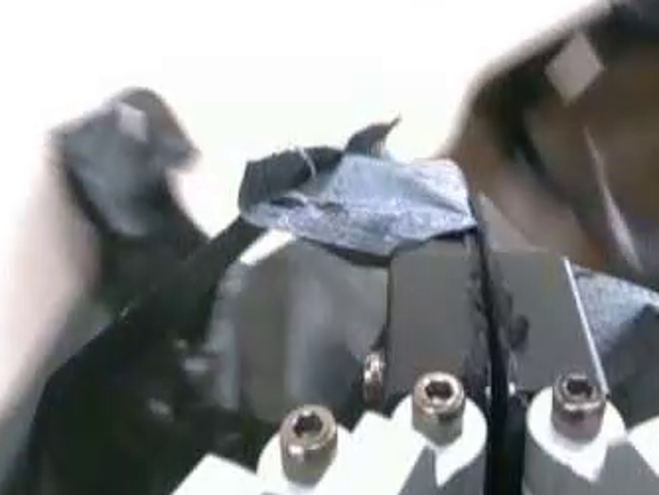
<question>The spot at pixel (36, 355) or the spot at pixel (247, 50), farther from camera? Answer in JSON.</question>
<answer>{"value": "spot at pixel (247, 50)"}</answer>
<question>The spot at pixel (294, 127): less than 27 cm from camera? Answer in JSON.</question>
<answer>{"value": false}</answer>
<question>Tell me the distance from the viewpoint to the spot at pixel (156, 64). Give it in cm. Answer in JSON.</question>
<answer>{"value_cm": 46.6}</answer>
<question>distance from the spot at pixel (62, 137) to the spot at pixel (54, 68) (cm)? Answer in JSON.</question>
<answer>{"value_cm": 3.3}</answer>
